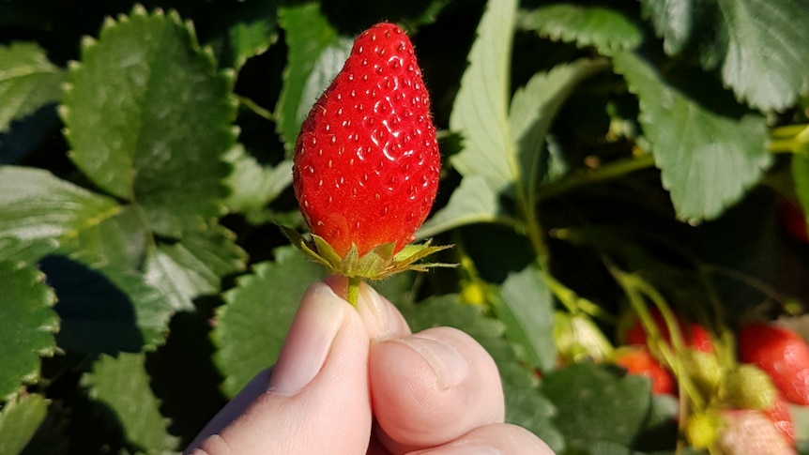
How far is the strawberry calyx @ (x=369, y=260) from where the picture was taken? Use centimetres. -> About 17.8 cm from the camera.
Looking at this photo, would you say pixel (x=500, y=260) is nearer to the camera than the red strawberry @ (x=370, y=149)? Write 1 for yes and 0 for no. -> 0
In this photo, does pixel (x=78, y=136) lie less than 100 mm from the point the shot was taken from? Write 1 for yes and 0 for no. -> 0
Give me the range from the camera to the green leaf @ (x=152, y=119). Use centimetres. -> 26.1 cm or so.
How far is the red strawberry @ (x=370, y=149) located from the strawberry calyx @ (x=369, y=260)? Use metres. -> Around 0.020 m.
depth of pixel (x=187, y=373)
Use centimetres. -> Looks like 26.8 cm.
